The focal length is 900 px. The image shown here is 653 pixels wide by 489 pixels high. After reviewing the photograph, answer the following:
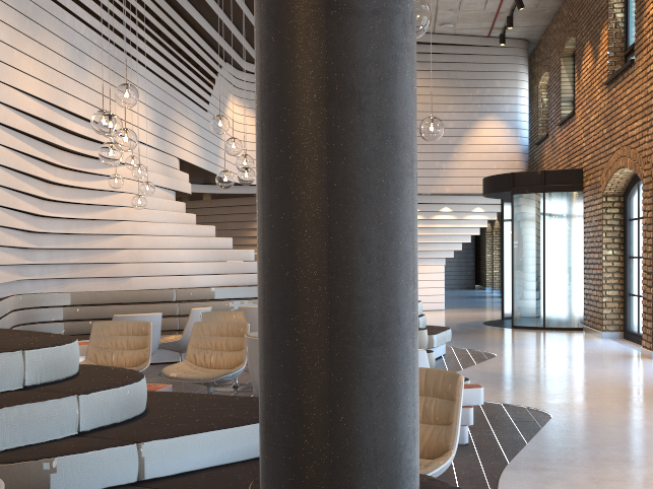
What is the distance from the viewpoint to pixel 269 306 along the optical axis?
6.56ft

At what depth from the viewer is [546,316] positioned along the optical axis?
15.6m

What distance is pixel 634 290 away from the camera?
13.5 metres

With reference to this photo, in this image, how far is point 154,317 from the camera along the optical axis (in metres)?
8.94

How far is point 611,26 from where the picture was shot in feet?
44.5

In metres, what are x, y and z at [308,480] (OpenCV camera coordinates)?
(-0.04, 0.51, 1.93)

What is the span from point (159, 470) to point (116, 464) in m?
0.21

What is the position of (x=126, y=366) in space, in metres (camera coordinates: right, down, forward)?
(-1.73, 1.06, 7.68)

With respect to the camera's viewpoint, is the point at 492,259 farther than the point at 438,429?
Yes

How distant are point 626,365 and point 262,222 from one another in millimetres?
9276

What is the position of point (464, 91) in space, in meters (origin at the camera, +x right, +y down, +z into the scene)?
(3.05, -3.37, 20.05)

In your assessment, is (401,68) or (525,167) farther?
(525,167)

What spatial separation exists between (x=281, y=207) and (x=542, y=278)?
46.6 ft

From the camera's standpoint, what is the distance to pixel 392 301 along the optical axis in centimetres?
196

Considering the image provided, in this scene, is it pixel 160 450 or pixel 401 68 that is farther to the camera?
pixel 160 450

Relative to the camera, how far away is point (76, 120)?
986 centimetres

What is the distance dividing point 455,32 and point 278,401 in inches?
732

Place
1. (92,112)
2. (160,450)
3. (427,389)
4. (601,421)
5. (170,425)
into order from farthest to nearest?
(92,112)
(601,421)
(427,389)
(170,425)
(160,450)

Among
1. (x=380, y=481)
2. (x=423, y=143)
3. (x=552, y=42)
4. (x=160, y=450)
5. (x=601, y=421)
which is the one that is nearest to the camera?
(x=380, y=481)

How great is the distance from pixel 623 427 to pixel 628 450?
2.74 feet

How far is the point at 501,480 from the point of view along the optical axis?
512 cm

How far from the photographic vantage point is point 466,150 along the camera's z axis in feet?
65.8

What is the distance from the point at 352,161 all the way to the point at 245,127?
17348 mm
